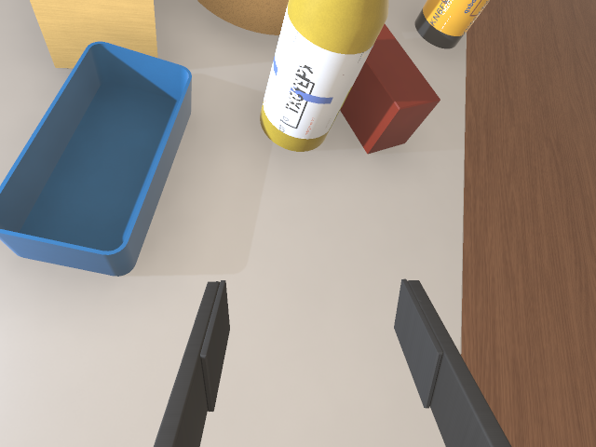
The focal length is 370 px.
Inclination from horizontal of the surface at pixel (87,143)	0°
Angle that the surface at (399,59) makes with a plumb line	90°
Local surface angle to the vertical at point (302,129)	0°
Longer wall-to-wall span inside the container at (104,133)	5.1 in
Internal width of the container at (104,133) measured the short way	2.3 in
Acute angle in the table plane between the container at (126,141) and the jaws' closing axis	81°
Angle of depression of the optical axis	60°
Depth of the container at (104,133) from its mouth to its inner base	1.2 in
